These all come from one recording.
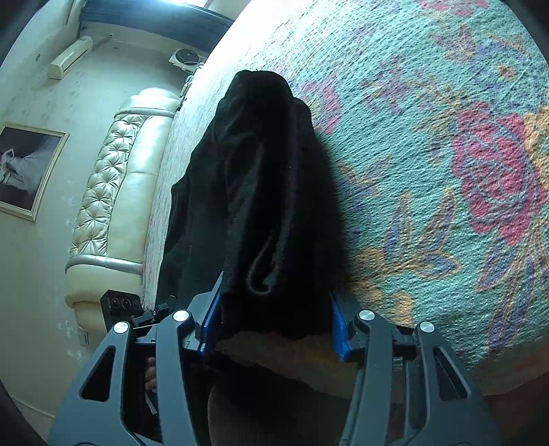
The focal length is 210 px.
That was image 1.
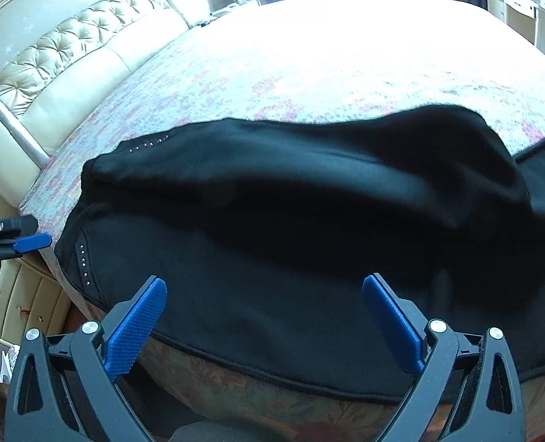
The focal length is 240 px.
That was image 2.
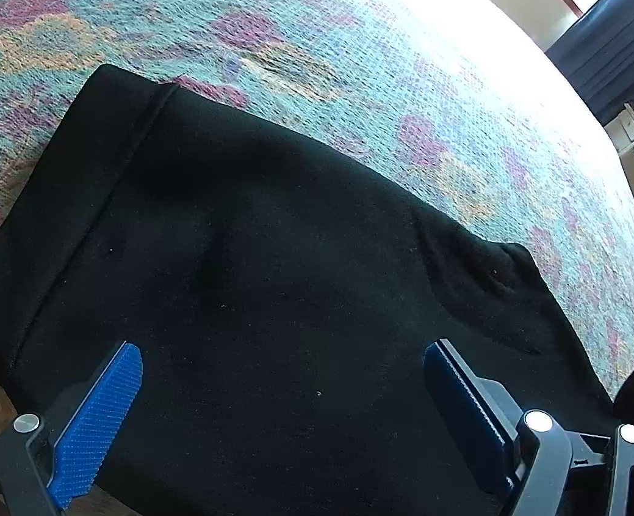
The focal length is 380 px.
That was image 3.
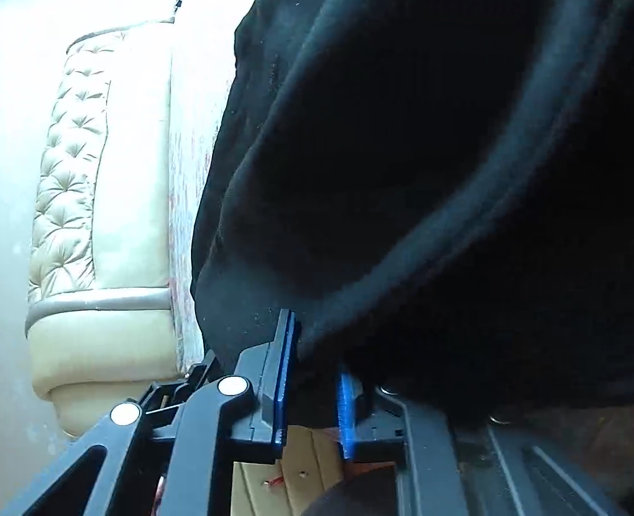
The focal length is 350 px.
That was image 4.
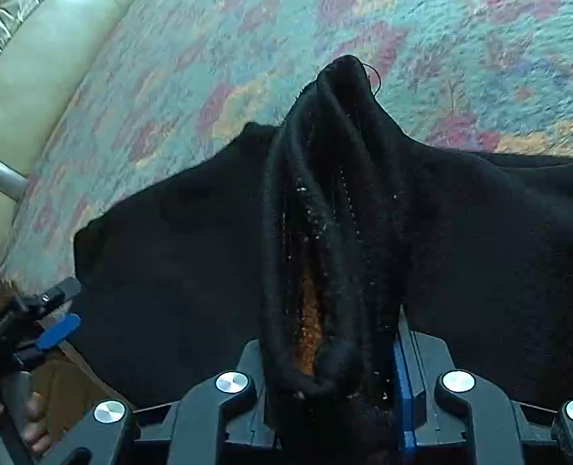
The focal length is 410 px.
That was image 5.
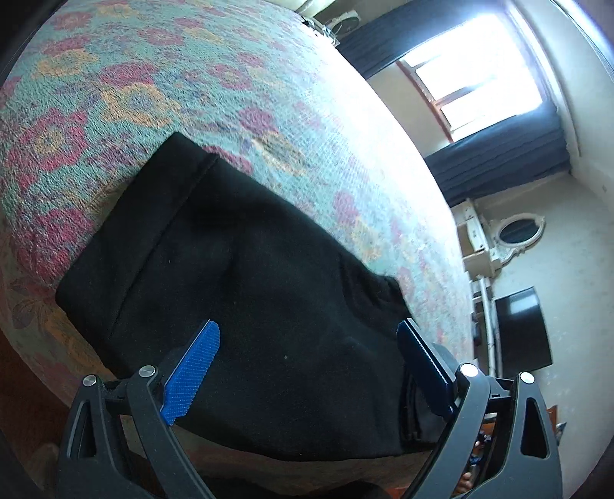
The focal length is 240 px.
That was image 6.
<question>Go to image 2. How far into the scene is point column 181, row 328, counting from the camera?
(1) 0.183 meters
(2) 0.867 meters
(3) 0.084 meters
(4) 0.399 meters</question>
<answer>(1)</answer>
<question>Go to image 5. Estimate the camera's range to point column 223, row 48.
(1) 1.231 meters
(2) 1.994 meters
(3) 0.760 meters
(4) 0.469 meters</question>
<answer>(4)</answer>
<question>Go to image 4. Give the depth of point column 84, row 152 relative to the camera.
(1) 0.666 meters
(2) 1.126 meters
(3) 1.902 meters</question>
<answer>(2)</answer>
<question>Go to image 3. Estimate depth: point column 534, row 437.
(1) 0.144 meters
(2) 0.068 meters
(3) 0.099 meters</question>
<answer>(2)</answer>
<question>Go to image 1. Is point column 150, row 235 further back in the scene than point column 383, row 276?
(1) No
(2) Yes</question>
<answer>(2)</answer>
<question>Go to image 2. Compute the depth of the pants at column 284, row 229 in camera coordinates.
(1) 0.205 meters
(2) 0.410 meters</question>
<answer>(1)</answer>
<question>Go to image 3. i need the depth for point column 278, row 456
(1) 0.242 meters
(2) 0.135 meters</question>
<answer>(2)</answer>
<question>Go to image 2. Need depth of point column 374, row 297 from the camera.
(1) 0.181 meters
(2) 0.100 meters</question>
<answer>(2)</answer>
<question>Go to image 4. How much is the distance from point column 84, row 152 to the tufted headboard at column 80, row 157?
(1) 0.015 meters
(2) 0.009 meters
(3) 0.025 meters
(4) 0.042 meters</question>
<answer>(3)</answer>
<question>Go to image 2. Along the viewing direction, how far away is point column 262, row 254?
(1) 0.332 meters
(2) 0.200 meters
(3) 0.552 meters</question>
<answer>(2)</answer>
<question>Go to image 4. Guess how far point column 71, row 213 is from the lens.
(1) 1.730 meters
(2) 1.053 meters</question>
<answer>(2)</answer>
